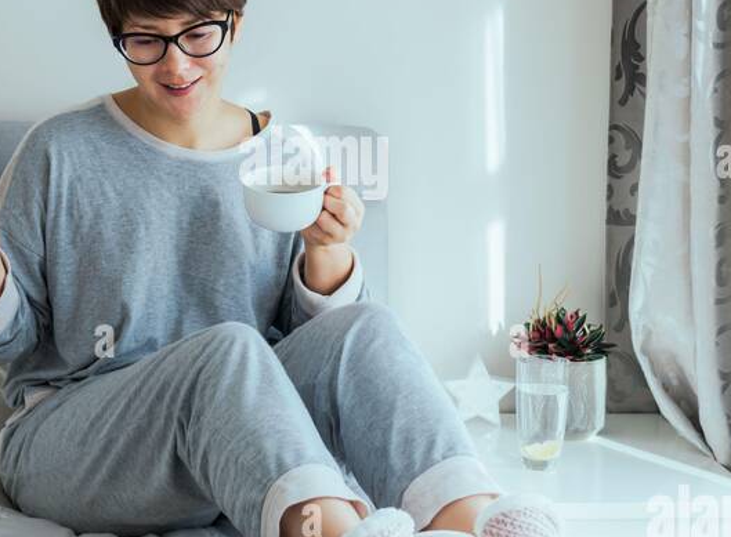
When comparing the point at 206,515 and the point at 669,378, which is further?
the point at 669,378

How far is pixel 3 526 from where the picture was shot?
5.70 ft

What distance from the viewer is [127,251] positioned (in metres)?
1.90

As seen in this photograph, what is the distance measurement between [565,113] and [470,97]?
0.18 metres

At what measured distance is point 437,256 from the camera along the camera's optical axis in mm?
2659

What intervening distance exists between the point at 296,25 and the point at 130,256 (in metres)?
0.84

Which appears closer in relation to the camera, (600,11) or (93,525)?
(93,525)

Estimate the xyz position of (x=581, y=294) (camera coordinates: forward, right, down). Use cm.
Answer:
(269, 40, 5)

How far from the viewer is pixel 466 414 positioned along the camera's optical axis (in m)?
2.50

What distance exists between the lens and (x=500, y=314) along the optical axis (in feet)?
8.79

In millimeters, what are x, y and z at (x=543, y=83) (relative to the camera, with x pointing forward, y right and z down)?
(2651, 326, -339)

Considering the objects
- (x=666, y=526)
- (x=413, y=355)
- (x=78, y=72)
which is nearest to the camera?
(x=413, y=355)

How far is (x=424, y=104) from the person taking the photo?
8.62 feet

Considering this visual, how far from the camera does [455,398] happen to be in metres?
2.49

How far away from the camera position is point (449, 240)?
266 cm

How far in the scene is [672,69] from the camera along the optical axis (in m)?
2.36

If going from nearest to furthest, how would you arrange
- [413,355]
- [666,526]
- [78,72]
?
[413,355]
[666,526]
[78,72]

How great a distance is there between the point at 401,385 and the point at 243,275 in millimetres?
367

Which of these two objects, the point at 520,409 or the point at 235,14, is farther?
the point at 520,409

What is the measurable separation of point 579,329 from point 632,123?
0.45m

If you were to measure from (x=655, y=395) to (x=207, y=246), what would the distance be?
929 millimetres

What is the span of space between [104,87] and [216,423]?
1.18 meters

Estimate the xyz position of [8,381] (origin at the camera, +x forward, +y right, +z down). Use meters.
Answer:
(1.98, -0.49, 0.16)
